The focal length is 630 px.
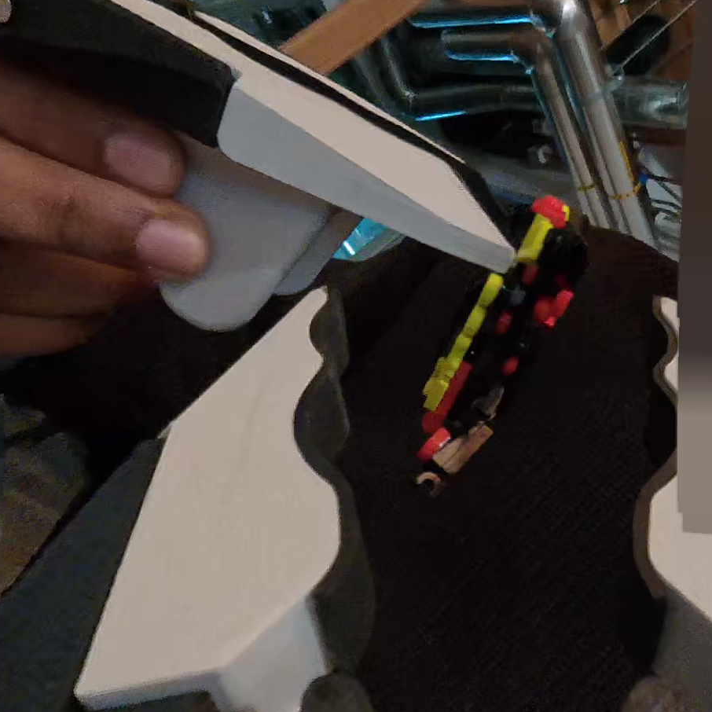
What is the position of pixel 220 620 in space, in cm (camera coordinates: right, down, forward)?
(-1.3, 2.8, 7.2)

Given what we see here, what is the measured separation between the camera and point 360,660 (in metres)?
0.071

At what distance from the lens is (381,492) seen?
83mm

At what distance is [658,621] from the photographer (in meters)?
0.063

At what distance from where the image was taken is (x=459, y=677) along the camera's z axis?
0.225m

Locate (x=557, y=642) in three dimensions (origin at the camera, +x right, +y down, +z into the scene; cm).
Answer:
(7.4, 10.4, 21.7)

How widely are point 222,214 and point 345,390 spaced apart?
6.3 cm

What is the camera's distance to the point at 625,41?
296.1 cm

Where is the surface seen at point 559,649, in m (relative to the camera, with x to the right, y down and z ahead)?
(0.075, 0.106, 0.216)

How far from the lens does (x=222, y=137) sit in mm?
127

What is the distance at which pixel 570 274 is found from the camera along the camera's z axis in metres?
0.137

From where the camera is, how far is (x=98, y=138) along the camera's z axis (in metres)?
0.143

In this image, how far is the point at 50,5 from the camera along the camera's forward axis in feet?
0.392
